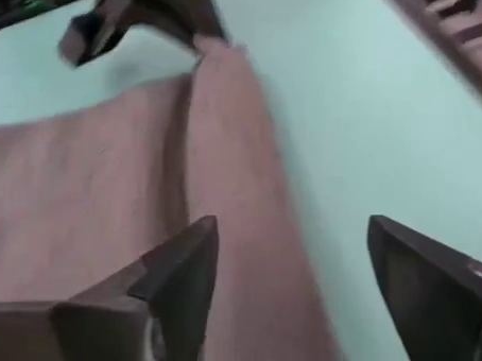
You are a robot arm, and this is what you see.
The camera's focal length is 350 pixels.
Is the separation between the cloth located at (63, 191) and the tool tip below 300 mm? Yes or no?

Yes

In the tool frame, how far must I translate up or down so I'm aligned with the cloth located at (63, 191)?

Down 35 mm

